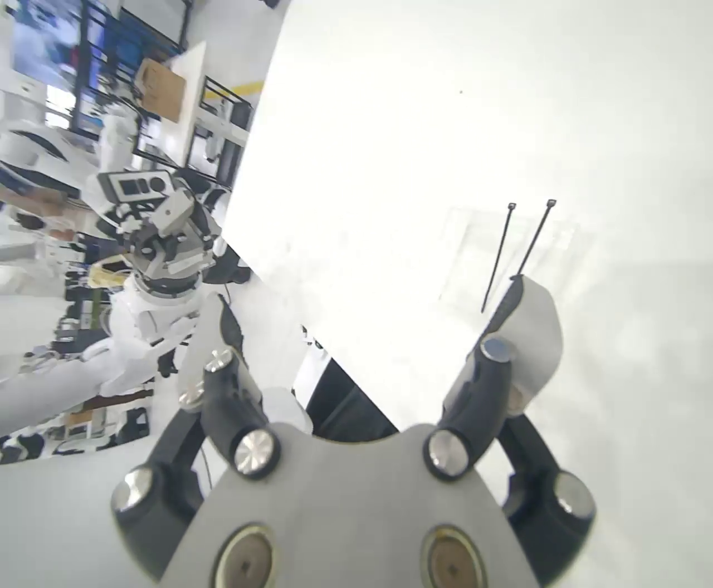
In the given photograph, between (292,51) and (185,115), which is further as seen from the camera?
(185,115)

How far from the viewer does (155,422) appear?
3638 millimetres

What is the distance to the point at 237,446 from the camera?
0.202 feet

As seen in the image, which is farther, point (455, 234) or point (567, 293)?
point (455, 234)

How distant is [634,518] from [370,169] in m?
0.406

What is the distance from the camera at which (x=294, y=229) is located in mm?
464

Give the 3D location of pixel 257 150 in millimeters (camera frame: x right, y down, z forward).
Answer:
(-282, -296, 586)

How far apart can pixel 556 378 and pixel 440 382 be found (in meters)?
0.102

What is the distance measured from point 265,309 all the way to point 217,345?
195.0cm

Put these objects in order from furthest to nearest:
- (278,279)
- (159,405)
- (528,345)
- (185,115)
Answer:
1. (159,405)
2. (185,115)
3. (278,279)
4. (528,345)

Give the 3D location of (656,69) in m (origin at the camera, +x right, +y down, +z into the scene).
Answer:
(0.202, -0.148, 0.176)

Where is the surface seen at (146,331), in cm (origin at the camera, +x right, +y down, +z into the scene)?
(-32.7, 8.0, 35.4)

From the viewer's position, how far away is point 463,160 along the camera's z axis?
0.870ft

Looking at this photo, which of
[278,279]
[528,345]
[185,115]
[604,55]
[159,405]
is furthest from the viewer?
[159,405]

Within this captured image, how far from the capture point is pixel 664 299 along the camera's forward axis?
167mm

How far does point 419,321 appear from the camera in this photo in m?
0.285

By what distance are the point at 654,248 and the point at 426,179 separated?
8.00 inches

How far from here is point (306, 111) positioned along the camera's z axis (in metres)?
0.468

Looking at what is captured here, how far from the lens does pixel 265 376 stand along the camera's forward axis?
1.838m

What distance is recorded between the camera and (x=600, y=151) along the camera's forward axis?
0.195m

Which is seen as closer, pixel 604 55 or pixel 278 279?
pixel 604 55

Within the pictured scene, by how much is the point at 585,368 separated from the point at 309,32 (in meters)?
0.680

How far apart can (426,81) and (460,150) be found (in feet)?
0.353
